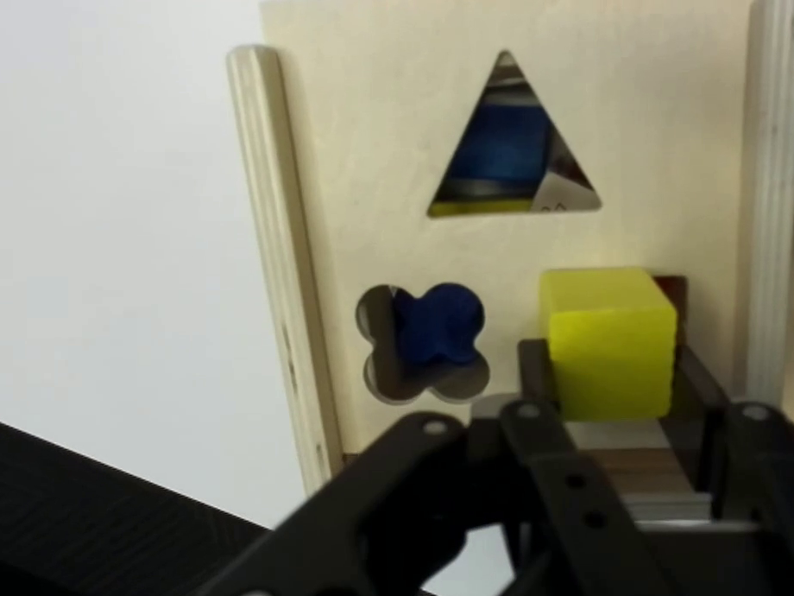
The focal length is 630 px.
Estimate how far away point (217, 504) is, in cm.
38.2
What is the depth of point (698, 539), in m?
0.094
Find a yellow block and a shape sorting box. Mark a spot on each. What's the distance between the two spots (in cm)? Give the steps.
Yellow block: at (612, 349), depth ~ 15.9 cm
Shape sorting box: at (664, 129), depth ~ 16.5 cm
Difference in the image plane ~ 5.9 cm
Depth difference = 16.5 - 15.9 = 0.6 cm
Total distance = sqrt(difference in the image plane**2 + depth difference**2) = sqrt(5.9**2 + 0.6**2) = 5.9 cm
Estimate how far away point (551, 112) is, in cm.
16.7
